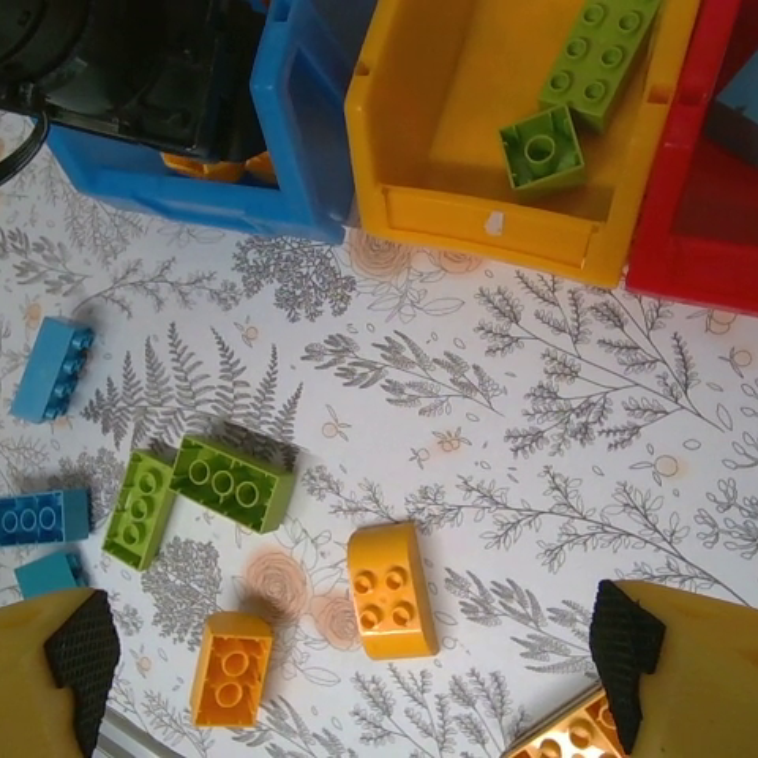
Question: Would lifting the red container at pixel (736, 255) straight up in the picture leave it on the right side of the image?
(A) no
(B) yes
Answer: (B)

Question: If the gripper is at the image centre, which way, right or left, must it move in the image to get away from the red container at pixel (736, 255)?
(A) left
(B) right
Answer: (A)

